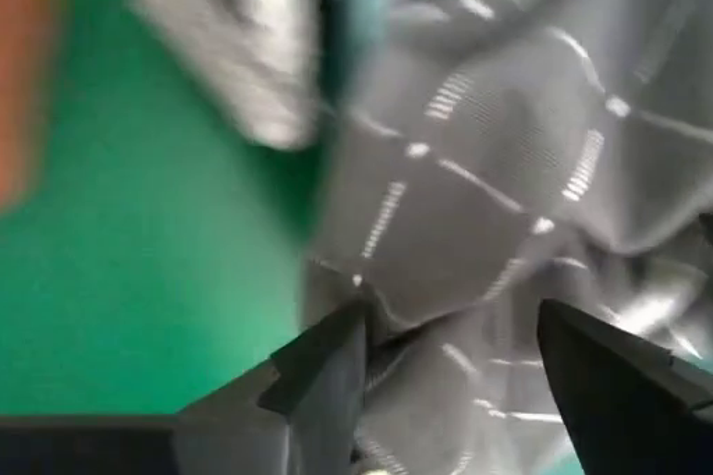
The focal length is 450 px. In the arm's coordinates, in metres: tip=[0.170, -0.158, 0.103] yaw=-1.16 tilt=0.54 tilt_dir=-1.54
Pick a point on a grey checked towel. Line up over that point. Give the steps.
Grey checked towel: pixel (521, 173)
Spot straight below the gripper: (437, 297)
Error right in the picture ~ 0.021 m
Error up in the picture ~ 0.031 m
Picture right, in the arm's axes = (cos(yaw), sin(yaw)) = (cos(-1.16), sin(-1.16)) = (0.399, -0.917)
Picture up, in the arm's axes = (-sin(yaw), cos(yaw)) = (0.917, 0.399)
Move = error right * picture right + error up * picture up = 0.021 * (0.399, -0.917) + 0.031 * (0.917, 0.399) = (0.037, -0.007) m
New position = tip + move = (0.170, -0.158) + (0.037, -0.007) = (0.207, -0.165) m
Distance to move = sqrt(0.037**2 + (-0.007)**2) = 0.038 m
Lined up to begin with (within 0.02 m)? 0.038 >= 0.02, so no
